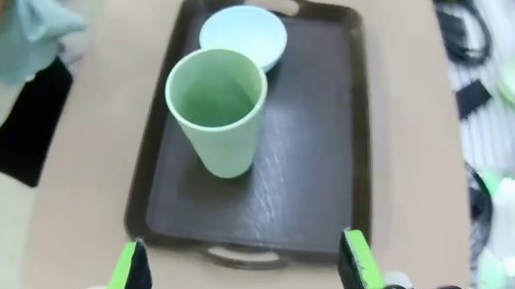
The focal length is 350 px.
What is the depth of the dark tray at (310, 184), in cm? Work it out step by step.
Actual size ≈ 28.4 cm
Opposite edges: (151, 106), (369, 142)
Apparent size = √((369 − 151)² + (142 − 106)²) = 221 px
Distance from the camera = focal length × actual size ÷ apparent size = 350 × 28.4 ÷ 221 = 45.0 cm
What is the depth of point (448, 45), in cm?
65.8
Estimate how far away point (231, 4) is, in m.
0.537
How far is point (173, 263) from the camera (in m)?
0.391
